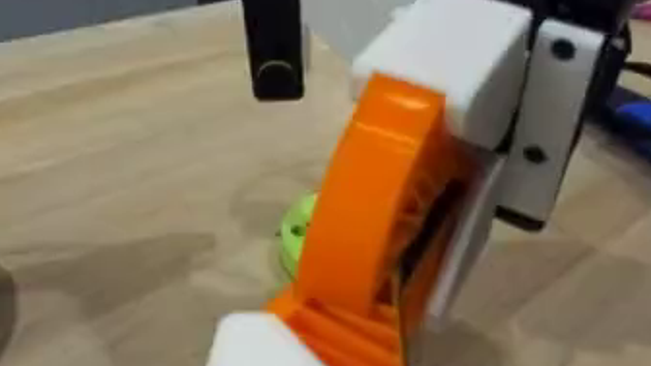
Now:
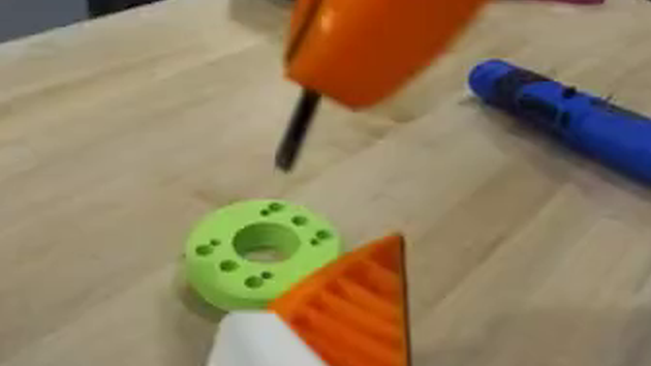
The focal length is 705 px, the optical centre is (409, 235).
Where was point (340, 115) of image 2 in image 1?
hidden
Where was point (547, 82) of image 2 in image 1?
[646, 102]
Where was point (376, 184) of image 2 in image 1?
hidden
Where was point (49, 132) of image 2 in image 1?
[163, 106]
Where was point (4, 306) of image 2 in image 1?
[112, 262]
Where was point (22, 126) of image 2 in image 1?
[139, 98]
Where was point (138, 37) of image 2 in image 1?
hidden
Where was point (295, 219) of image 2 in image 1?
hidden
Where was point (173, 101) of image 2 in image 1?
hidden
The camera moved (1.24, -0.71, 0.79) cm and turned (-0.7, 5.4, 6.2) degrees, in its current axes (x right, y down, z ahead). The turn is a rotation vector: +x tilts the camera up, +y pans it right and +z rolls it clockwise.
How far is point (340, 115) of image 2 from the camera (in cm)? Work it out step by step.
Match in image 1: hidden, so can't triangulate
Depth ~ 57.7 cm
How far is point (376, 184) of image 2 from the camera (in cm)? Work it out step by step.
Match in image 1: hidden, so can't triangulate
Depth ~ 50.3 cm
